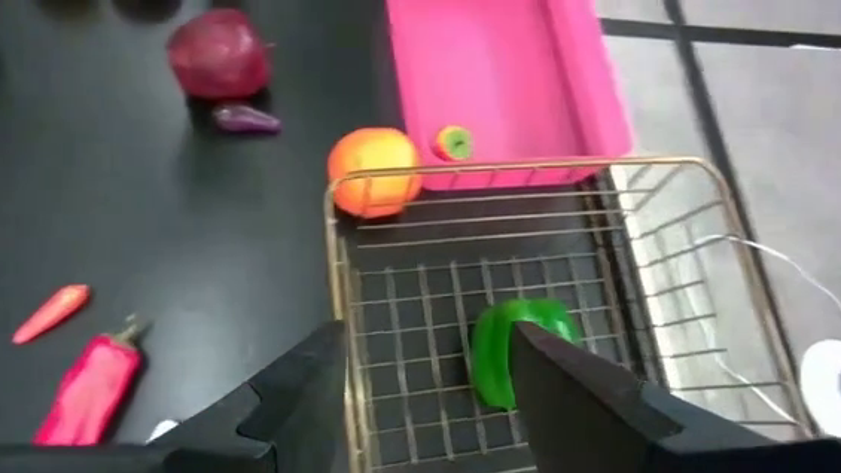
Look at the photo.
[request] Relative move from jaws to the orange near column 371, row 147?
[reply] Left 2.8 cm, up 0.9 cm, forward 27.7 cm.
